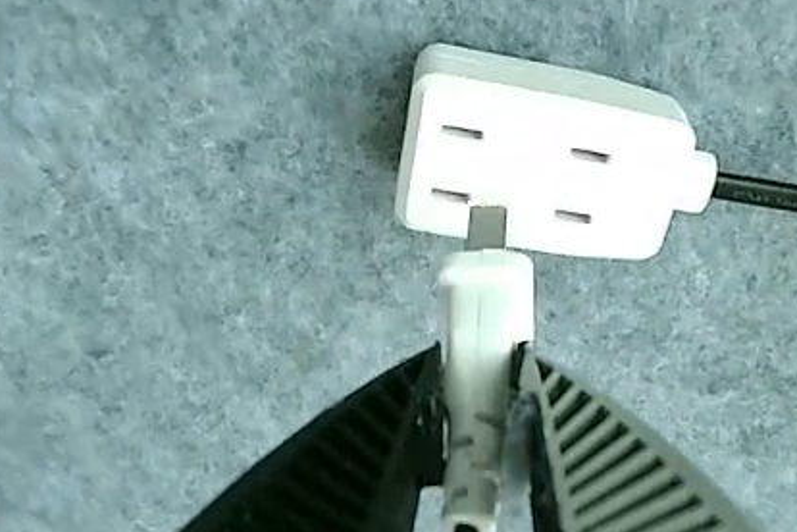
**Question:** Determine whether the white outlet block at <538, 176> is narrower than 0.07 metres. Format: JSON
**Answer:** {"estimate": true}

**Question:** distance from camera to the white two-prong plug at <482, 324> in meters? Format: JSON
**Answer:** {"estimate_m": 0.129}

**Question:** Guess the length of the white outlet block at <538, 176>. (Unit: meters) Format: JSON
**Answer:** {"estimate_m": 0.057}

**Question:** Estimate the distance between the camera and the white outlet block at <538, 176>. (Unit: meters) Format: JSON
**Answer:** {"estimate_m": 0.149}

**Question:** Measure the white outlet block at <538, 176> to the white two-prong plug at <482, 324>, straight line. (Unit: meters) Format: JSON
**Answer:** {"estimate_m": 0.032}

